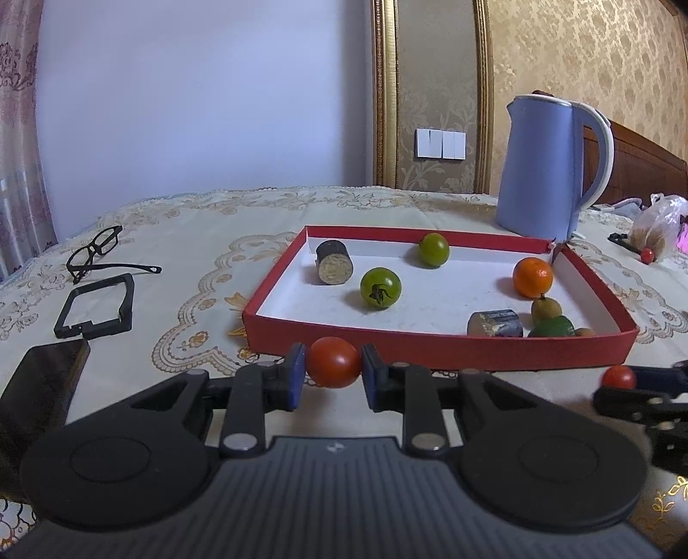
<question>The small orange round fruit at column 533, row 276 is staying where it is; to get the blue kettle there, must it go farther from the camera or closer to it?</question>
<answer>closer</answer>
<question>Would the dark cut cylinder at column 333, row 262 be too wide to fit between fingers spread 2 cm apart? Reply YES or NO.</question>
<answer>YES</answer>
<question>Toward the small orange round fruit at column 533, row 276: must the red-walled tray at column 290, row 309 shift left or right in the frame?</question>
<answer>right</answer>
<question>which way does the blue kettle need to move to get to the red-walled tray at column 290, row 309? left or right?</question>
<answer>left</answer>
